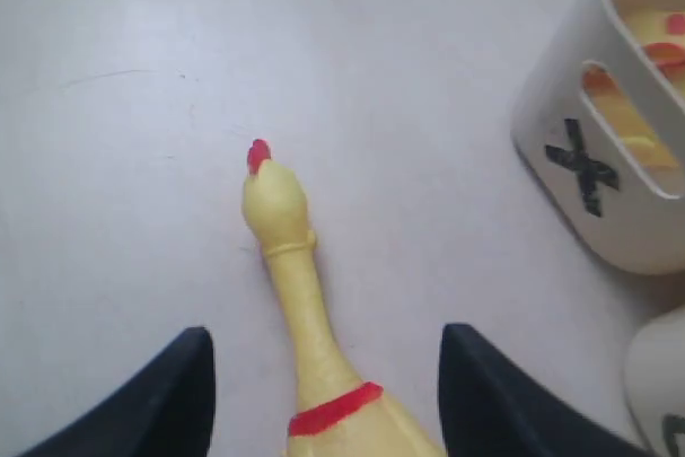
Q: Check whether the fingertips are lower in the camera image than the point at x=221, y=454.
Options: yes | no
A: no
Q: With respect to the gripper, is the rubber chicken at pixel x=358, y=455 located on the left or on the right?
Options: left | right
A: right
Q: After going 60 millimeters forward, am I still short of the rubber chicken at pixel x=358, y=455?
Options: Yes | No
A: Yes
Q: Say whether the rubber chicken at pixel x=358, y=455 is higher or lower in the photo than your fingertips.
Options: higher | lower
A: lower
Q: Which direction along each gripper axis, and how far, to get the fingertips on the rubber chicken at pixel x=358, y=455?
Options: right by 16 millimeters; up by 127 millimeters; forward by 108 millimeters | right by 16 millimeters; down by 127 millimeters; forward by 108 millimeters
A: right by 16 millimeters; down by 127 millimeters; forward by 108 millimeters
